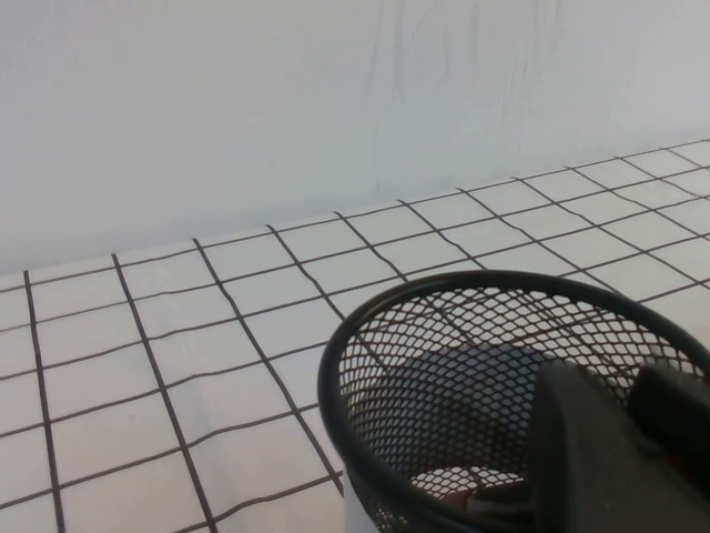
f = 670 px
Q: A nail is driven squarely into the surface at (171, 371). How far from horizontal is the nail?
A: 90 degrees
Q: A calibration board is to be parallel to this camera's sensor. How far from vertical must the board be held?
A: 30 degrees
